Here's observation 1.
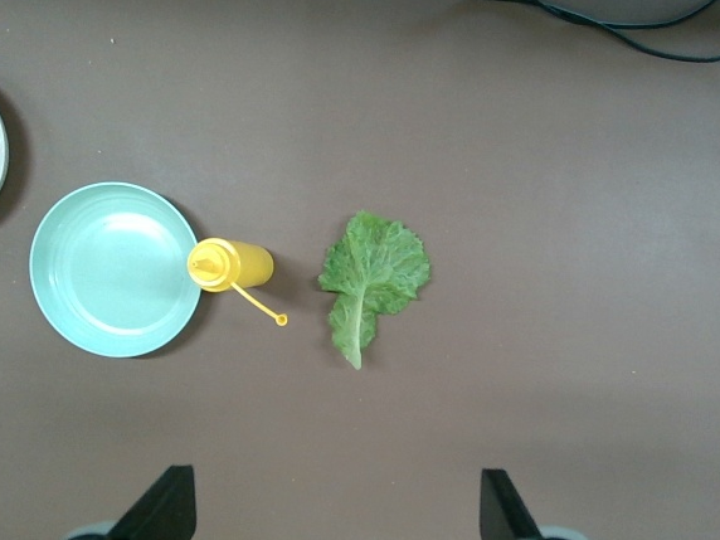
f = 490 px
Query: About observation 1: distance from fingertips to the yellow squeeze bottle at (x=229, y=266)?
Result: ~296 mm
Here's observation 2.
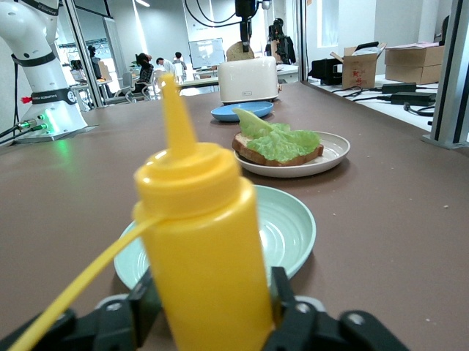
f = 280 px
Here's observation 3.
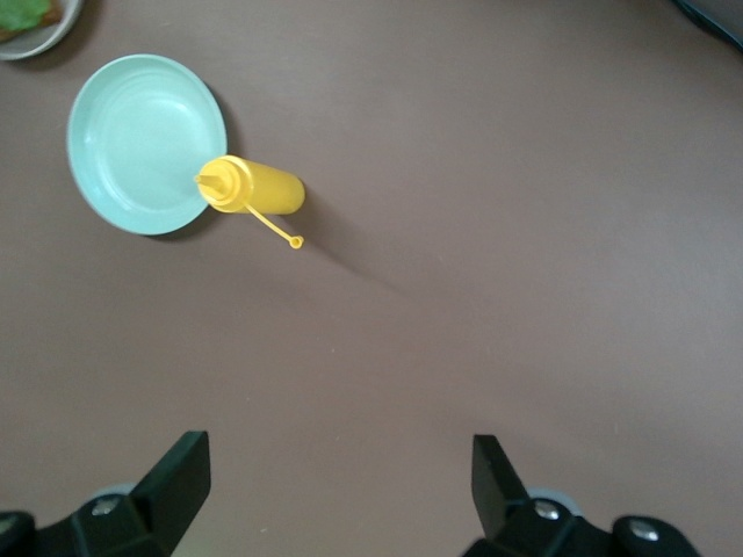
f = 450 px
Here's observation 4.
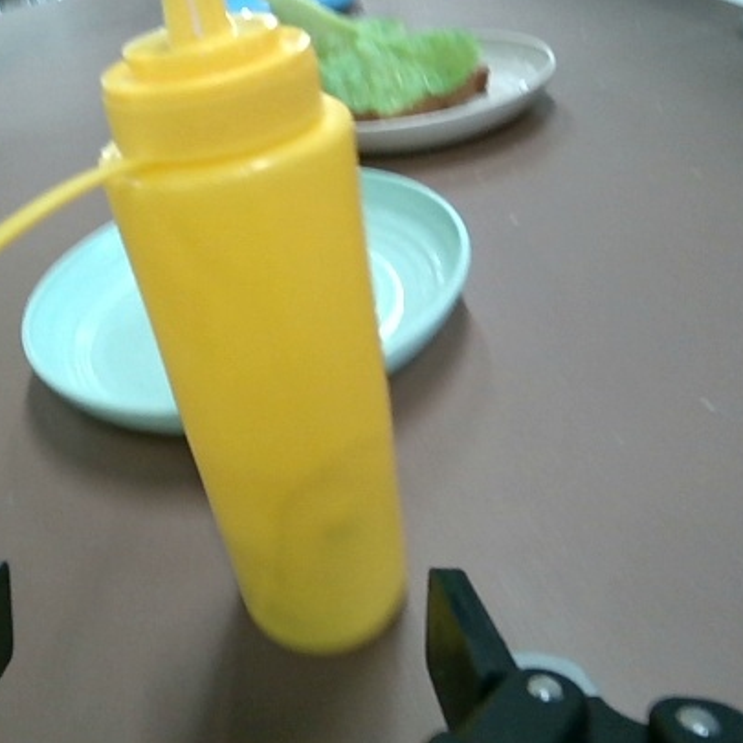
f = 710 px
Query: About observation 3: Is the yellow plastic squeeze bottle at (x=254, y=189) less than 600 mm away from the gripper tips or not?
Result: yes
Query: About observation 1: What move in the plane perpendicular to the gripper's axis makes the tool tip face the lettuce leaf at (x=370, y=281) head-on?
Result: right 10 mm, up 39 mm
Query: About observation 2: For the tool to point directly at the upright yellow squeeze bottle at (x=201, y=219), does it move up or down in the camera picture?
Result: up
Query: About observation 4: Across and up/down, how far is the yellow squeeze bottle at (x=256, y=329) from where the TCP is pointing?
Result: right 8 mm, up 63 mm
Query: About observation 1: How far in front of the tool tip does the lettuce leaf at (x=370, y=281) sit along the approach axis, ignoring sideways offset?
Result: ~393 mm
